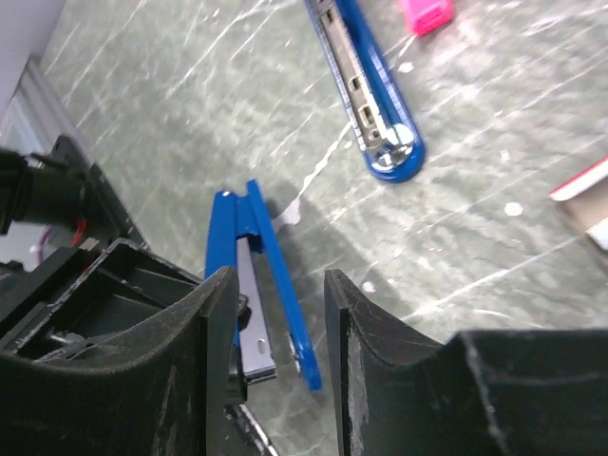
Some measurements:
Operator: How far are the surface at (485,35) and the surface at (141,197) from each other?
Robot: Close to 33.0 centimeters.
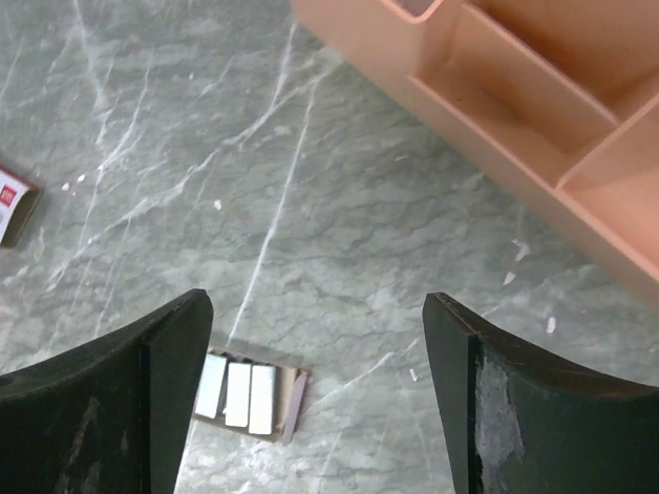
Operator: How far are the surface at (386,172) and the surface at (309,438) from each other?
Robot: Close to 14.9 centimeters.
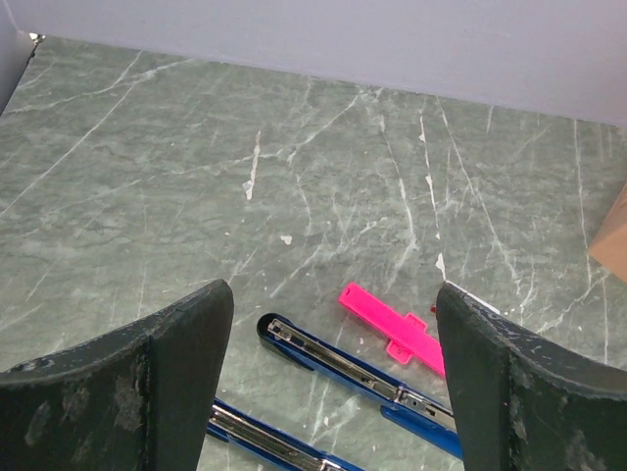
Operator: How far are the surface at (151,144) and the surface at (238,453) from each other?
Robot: Close to 34.7 centimeters.
